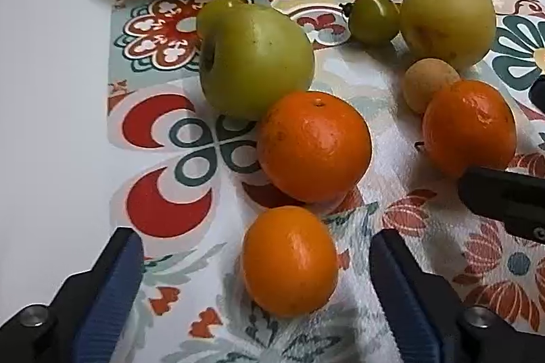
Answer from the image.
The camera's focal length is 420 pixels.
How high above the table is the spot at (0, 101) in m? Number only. 0.00
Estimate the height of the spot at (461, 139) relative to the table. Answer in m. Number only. 0.03
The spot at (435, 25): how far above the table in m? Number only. 0.03
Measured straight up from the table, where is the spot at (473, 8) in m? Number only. 0.04
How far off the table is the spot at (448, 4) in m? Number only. 0.04
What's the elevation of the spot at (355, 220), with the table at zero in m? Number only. 0.00
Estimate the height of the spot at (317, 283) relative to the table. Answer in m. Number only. 0.02
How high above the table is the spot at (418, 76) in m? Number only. 0.02
